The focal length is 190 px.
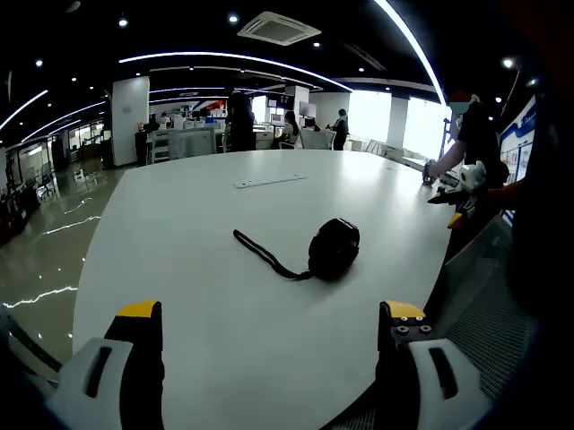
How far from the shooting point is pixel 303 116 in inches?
169.66

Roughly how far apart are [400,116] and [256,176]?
18.681ft

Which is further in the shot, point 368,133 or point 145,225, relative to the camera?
point 368,133

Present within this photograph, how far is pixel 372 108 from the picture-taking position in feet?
15.520

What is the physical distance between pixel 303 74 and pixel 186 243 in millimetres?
6970

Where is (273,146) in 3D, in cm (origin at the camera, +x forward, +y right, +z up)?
(365.7, -13.6, 147.5)

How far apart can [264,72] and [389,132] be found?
4357mm

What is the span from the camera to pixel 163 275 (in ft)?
0.827

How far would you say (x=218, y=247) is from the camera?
330mm

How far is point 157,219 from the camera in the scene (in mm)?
389

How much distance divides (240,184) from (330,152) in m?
1.143

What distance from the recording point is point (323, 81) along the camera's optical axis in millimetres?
5487

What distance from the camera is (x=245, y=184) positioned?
62.0 cm

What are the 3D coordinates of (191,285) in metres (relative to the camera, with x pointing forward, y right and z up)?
(0.248, -0.131, -0.099)

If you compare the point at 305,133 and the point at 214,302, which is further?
the point at 305,133

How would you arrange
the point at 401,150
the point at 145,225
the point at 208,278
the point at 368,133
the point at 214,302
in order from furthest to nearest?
the point at 368,133
the point at 401,150
the point at 145,225
the point at 208,278
the point at 214,302

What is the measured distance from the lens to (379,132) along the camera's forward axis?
15.672 feet

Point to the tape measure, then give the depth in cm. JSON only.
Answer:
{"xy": [334, 248], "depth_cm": 26.4}
